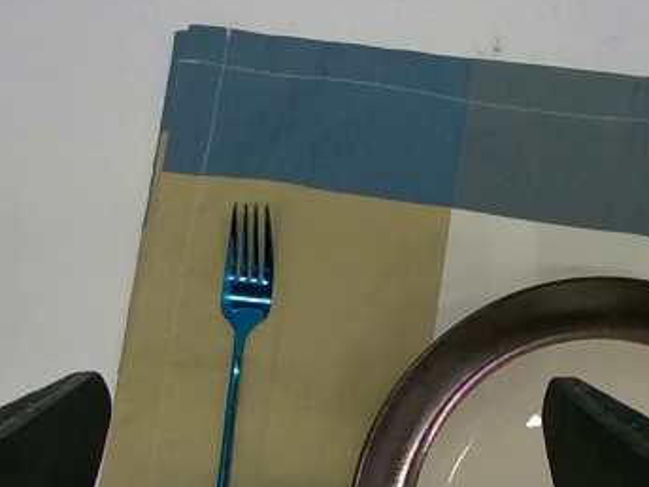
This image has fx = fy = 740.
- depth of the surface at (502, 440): 0.32 m
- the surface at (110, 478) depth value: 0.33 m
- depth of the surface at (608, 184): 0.35 m
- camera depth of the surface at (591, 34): 0.38 m
